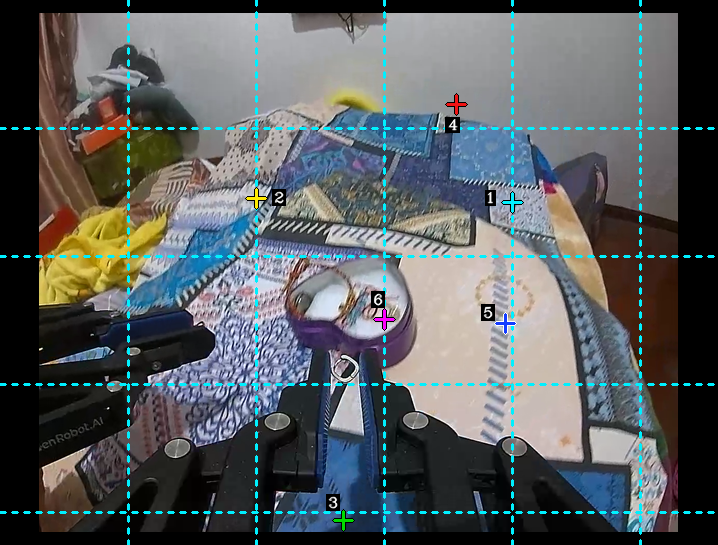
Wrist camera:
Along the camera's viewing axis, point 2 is 553 mm out.
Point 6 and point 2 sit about 418 mm from each other.
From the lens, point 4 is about 1231 mm away.
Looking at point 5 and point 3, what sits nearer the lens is point 3.
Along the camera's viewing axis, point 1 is 556 mm out.
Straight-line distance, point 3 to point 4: 1471 mm.
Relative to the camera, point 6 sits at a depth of 230 mm.
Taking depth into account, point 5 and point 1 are 410 mm apart.
